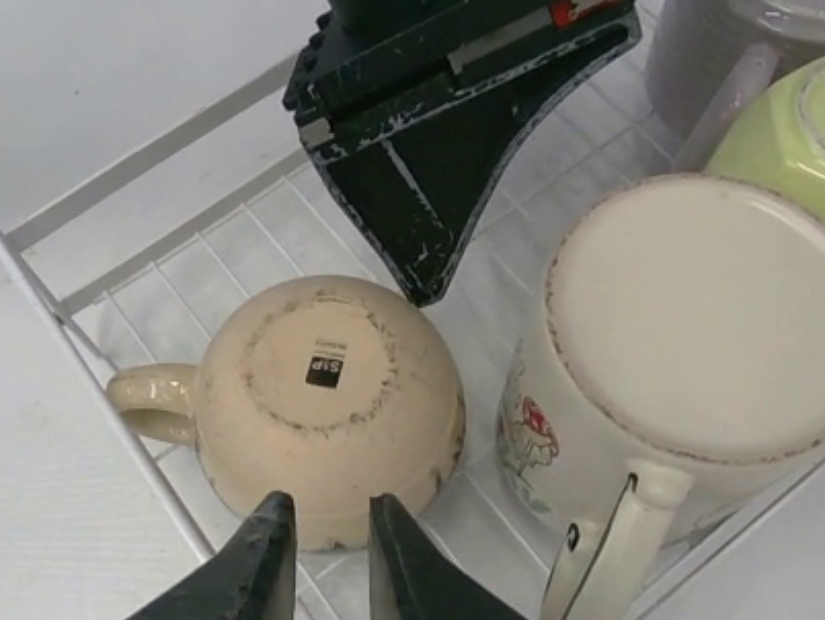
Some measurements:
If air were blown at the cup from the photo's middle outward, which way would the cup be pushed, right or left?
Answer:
right
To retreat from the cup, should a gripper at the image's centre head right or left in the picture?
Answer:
left
